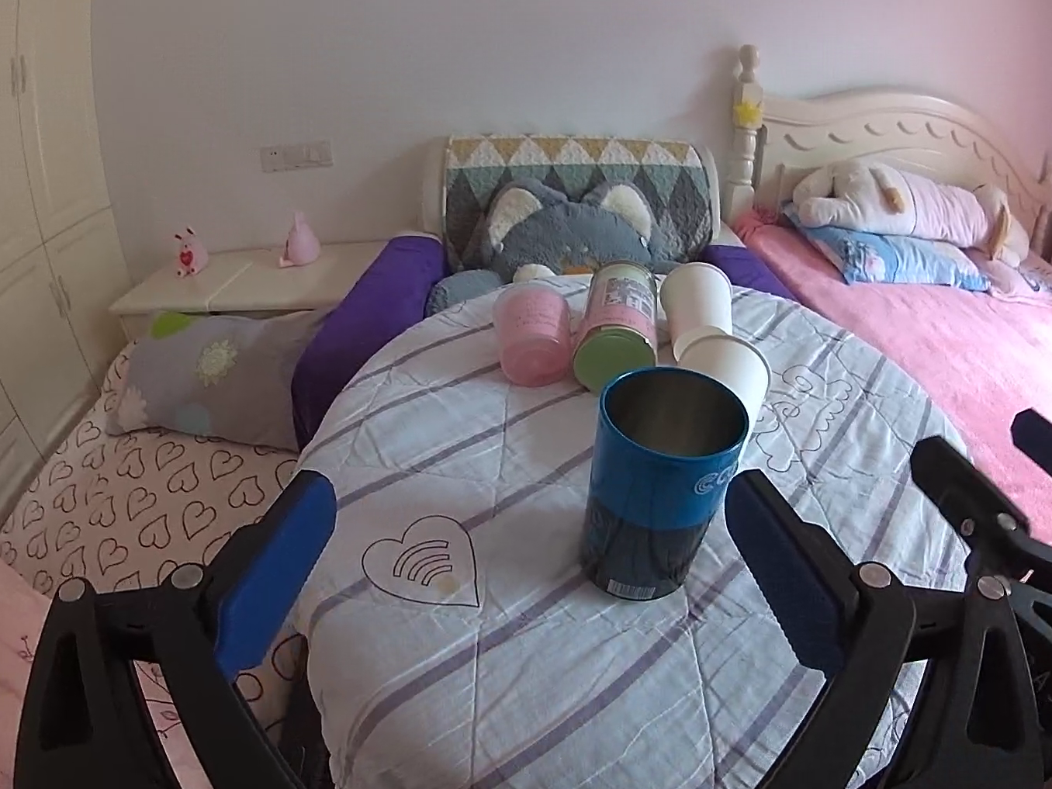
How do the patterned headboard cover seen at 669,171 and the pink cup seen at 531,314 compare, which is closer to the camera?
The pink cup, by the look of it.
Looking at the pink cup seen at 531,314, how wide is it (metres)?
The pink cup seen at 531,314: about 0.056 metres.
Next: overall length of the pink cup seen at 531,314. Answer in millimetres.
Maybe 87 millimetres.
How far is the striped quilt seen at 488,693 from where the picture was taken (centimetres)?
I'd say 17.6 centimetres.
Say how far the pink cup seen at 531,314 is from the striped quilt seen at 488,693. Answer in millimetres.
Estimated: 277 millimetres.
